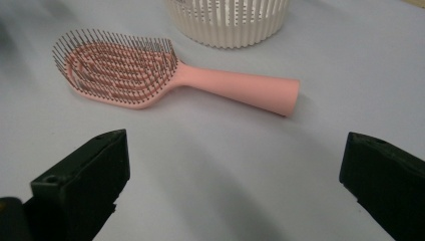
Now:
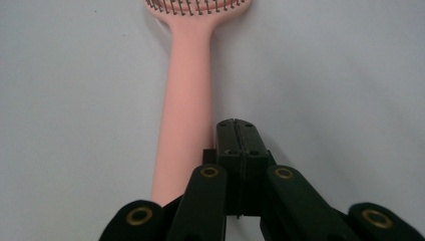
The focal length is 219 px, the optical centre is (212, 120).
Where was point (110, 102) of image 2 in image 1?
hidden
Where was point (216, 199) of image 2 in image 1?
on the gripper
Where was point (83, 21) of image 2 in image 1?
[44, 141]
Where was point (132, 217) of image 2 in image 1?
on the gripper
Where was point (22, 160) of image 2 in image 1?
out of view
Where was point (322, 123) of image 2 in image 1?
[223, 186]
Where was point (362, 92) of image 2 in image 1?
[249, 157]
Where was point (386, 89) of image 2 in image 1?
[265, 152]
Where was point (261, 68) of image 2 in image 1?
[176, 153]
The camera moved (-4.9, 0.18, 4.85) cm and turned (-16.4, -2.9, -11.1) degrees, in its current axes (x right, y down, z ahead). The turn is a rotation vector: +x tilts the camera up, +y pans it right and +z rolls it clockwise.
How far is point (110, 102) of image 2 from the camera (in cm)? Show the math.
Match in image 1: hidden, so can't triangulate
Depth: about 12.9 cm
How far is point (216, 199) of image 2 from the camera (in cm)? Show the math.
Match in image 1: it moves with the camera, so can't triangulate
Depth: about 5.7 cm
